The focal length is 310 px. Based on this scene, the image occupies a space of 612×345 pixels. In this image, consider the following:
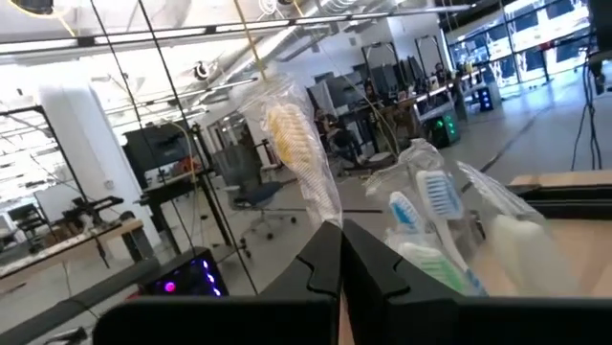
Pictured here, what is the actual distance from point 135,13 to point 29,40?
103.0cm

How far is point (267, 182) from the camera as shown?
138.63 inches

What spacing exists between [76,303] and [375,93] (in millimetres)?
3897

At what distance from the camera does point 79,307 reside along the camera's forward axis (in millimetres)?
1839

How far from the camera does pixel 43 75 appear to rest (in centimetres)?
341.9

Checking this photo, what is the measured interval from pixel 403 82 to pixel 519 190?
443.3 cm

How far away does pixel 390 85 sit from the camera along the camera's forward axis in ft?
14.519

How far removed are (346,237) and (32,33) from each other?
4.206 metres

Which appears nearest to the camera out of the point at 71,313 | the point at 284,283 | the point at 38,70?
the point at 284,283

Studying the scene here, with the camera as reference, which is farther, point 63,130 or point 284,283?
point 63,130

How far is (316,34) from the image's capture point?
515.5cm

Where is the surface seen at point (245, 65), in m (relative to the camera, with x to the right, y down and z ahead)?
(-1.047, -1.822, 5.132)

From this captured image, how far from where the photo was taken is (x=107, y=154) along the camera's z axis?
147.35 inches

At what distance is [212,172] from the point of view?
2942 millimetres

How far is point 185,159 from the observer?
9.153 ft

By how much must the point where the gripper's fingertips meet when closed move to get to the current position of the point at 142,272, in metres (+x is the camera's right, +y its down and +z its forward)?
(-1.105, 0.618, 1.915)

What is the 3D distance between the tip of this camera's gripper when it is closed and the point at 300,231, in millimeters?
3192

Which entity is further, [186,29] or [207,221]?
[186,29]

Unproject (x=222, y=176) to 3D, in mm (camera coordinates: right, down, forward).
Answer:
(-934, 13, 3366)

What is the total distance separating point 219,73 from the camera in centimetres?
489.3

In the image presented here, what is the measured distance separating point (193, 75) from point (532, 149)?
4473mm

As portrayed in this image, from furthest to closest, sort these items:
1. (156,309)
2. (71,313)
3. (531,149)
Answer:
(531,149)
(71,313)
(156,309)

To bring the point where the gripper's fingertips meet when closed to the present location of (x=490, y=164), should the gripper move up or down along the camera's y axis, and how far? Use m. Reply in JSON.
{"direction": "up", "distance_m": 0.131}

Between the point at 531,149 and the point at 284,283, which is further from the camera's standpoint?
the point at 531,149

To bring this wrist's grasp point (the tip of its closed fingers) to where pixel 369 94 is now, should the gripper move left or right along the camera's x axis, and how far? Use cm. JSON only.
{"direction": "right", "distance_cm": 85.1}

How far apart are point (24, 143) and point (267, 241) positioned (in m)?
2.770

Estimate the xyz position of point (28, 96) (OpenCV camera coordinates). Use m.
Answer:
(-3.051, -0.862, 3.341)
